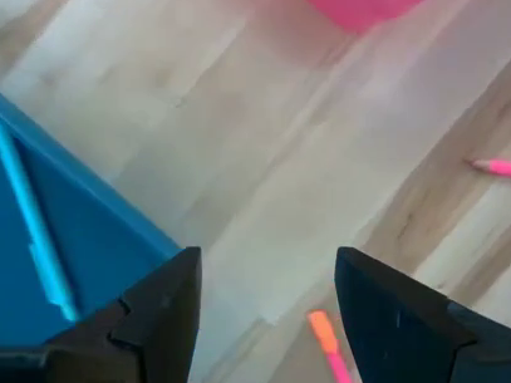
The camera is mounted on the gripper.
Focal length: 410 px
Should the jaws be shifted right to match up with the light blue stick at (29, 219)? Answer yes or no.

No

